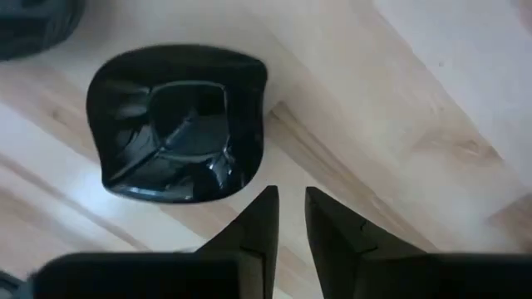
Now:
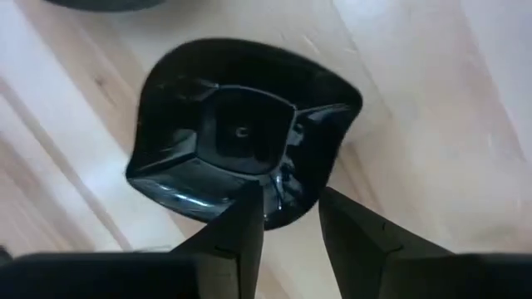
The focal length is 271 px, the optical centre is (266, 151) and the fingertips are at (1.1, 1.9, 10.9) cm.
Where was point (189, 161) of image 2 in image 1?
[153, 157]
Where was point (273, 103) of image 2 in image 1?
[202, 89]
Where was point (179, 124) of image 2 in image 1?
[132, 129]
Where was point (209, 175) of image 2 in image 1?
[171, 165]
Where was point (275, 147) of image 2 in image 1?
[219, 125]
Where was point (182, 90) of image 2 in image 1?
[122, 100]
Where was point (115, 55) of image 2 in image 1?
[57, 87]
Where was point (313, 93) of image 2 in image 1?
[231, 72]
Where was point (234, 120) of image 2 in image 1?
[177, 112]
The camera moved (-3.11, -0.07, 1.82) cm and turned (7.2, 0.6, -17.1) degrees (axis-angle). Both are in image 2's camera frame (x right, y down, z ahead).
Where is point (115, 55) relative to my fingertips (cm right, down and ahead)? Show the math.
In image 1: (57, 87)
Lens distortion: small
Corrected for the turn = (57, 87) rotated by (-7.2, -0.6, 17.1) degrees = (82, 64)
Disparity in x = 82 - 115 = -33 px
Pixels from centre = 82 - 266 = -184 px
Depth = (focal length × move right - pixels from centre × move ahead) / disparity = (271 × (-3.11) - (-184) × 1.82) / (-33) = (-842.81 - (-334.88)) / (-33) = -507.93 / (-33) = 15.4 cm
Right of the camera = (x - centre x) × depth / focal length = (115 - 266) × 15.4 / 271 = -8.6 cm
Down from the camera = (y - centre y) × depth / focal length = (55 - 151) × 15.4 / 271 = -5.5 cm
From the fingertips = (right, down, depth) - fingertips = (-8.6, -5.5, 15.4) - (1.1, 1.9, 10.9) = (-9.7, -7.4, 4.5) cm
Between the fingers? no
